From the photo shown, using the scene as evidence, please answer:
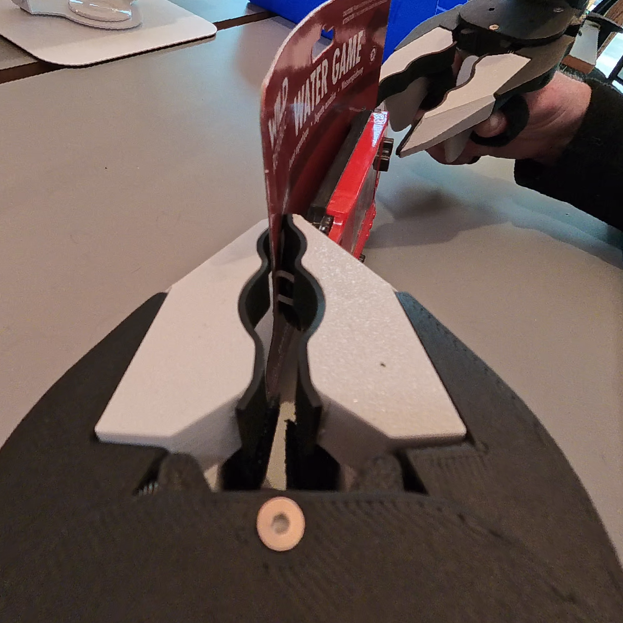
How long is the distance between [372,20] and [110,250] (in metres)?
0.186

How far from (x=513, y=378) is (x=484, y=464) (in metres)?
0.204

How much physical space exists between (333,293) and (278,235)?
0.115ft

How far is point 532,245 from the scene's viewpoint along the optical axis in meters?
0.338

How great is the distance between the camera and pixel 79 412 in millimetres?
67

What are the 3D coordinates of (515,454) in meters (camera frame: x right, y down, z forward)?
(0.032, 0.022, 0.067)

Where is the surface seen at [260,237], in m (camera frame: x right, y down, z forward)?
(-0.016, -0.023, 0.114)

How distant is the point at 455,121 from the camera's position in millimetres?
223

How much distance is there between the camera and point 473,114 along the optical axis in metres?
0.223

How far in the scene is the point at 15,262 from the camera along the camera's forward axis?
7.46 inches

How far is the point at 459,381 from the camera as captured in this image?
77mm

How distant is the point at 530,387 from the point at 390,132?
0.924ft

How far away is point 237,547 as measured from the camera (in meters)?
0.051

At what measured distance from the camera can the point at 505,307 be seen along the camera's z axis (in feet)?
0.925

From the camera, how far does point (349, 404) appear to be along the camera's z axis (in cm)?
7.2

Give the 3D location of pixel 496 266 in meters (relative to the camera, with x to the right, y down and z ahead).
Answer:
(0.143, -0.039, 0.306)
